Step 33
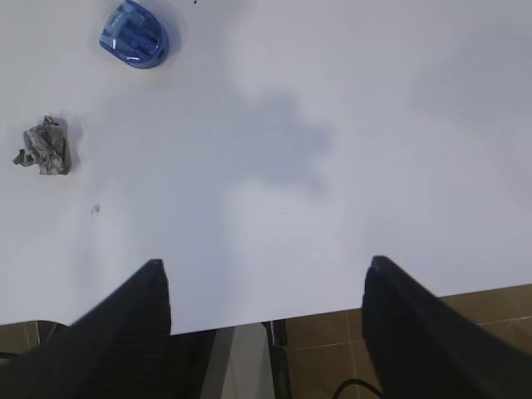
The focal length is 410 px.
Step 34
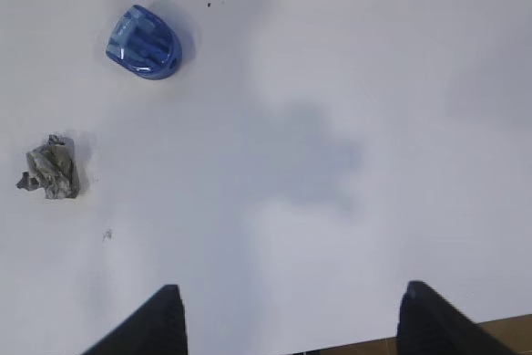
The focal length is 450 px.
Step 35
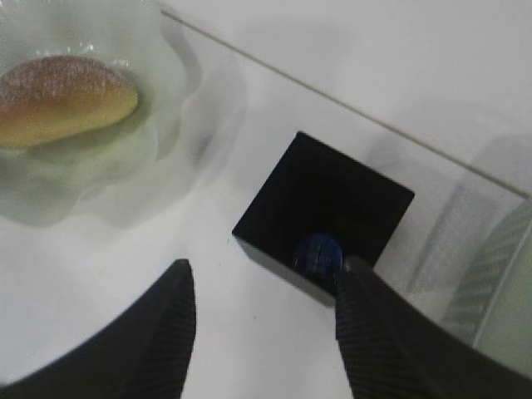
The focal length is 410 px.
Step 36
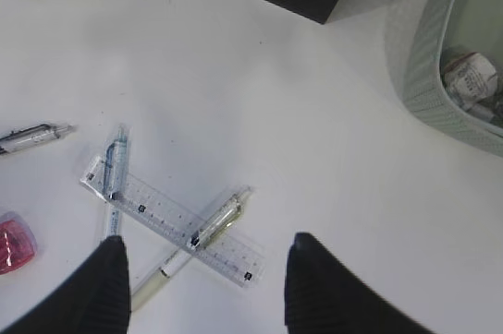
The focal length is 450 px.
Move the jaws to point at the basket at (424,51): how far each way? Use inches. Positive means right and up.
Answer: +6.2, +0.3
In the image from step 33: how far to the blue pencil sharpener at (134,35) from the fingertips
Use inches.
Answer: 8.2
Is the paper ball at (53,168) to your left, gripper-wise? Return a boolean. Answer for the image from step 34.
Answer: True
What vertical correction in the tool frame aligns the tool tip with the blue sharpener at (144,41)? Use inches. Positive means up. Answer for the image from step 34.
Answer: +1.9
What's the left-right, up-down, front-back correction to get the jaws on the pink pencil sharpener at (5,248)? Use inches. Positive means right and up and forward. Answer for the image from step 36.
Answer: -6.1, -5.7, +7.9
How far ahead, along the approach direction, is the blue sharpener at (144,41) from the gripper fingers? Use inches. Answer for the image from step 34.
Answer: 7.3
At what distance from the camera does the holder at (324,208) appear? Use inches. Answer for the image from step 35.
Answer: 8.6
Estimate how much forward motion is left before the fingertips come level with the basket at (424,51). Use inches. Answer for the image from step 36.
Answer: 8.4
